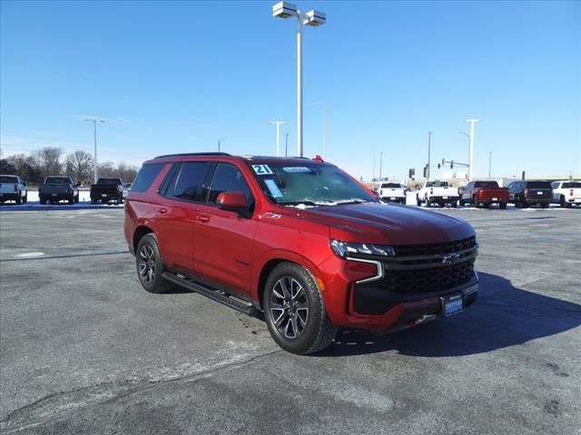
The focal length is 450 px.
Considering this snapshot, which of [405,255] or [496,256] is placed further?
[496,256]

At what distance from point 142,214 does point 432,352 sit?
431 centimetres

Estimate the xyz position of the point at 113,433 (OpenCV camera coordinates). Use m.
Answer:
(-1.09, 1.33, 2.77)

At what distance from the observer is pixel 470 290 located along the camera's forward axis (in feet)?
13.7

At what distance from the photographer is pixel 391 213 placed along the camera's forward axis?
14.0ft

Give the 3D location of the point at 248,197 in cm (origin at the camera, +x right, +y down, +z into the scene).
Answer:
(-43, -21, 462)

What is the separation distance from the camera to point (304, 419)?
295cm

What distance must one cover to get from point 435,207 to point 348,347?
28911mm

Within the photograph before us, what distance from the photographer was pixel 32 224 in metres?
16.2

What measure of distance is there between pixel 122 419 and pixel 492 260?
7.88 meters

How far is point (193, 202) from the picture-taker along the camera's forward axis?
5375 millimetres

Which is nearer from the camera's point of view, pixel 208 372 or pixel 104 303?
pixel 208 372

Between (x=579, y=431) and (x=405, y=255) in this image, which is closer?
(x=579, y=431)

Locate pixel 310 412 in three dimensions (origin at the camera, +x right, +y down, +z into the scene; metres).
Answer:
(0.14, 1.32, 3.03)

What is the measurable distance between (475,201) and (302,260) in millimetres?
29564

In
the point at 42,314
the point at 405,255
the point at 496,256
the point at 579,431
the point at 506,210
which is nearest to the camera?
the point at 579,431

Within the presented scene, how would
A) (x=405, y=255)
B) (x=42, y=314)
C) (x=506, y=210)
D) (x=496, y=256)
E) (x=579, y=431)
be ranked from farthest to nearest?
(x=506, y=210), (x=496, y=256), (x=42, y=314), (x=405, y=255), (x=579, y=431)

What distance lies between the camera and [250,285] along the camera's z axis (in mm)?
4418

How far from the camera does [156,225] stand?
19.9 feet

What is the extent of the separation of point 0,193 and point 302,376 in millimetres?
30666

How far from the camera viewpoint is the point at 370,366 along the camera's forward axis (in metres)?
3.80

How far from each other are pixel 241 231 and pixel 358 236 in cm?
138

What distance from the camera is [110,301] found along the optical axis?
584 centimetres
